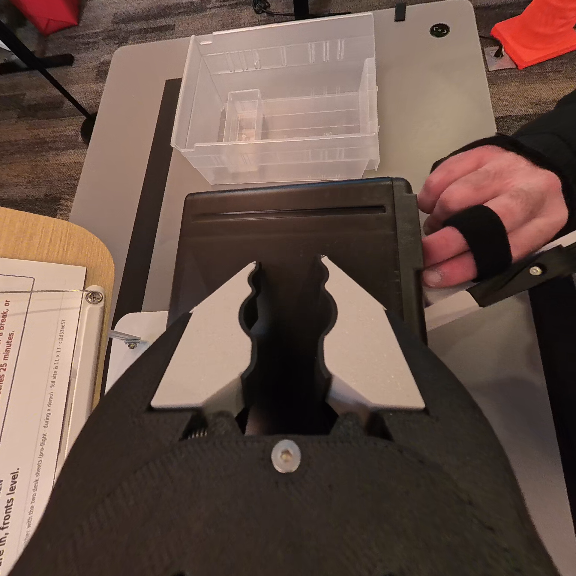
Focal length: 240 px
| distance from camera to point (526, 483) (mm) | 282 |
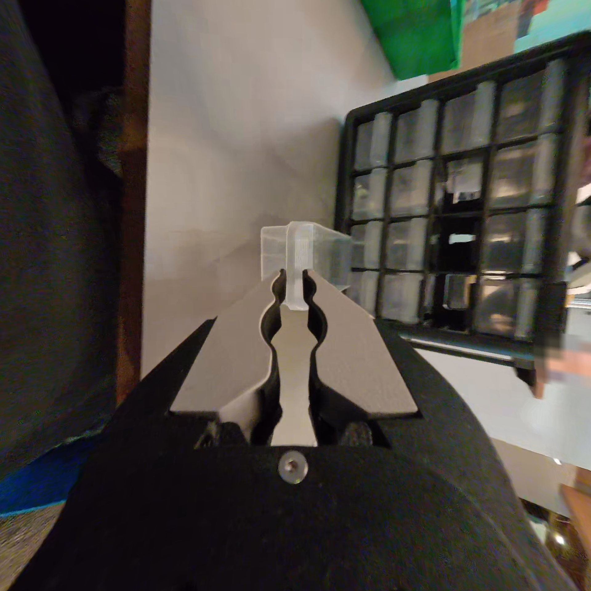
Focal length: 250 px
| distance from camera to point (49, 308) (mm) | 113 |
